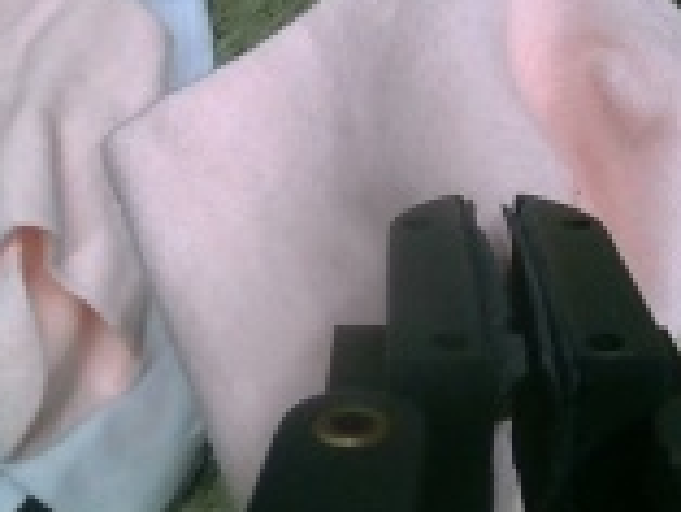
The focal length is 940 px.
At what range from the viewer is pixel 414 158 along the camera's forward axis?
13.0cm

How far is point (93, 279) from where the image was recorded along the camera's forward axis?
235mm

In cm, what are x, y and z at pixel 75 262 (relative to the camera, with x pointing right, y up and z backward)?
(-6.3, -0.1, -23.1)

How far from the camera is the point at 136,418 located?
264 mm

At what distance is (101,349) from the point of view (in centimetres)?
25.4

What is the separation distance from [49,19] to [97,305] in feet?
0.251

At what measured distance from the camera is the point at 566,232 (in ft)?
0.334

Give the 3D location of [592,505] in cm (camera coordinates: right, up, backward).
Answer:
(2.2, -2.1, -8.1)

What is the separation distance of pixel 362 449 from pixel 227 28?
0.251 metres

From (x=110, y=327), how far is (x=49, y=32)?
0.078 metres

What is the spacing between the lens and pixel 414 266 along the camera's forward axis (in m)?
0.094

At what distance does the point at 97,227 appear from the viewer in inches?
9.31

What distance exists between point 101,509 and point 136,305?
0.185 ft

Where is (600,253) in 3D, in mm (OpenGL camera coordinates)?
(27, 0, -95)

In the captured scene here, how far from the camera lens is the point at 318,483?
6.6 centimetres

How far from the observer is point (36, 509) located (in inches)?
10.31
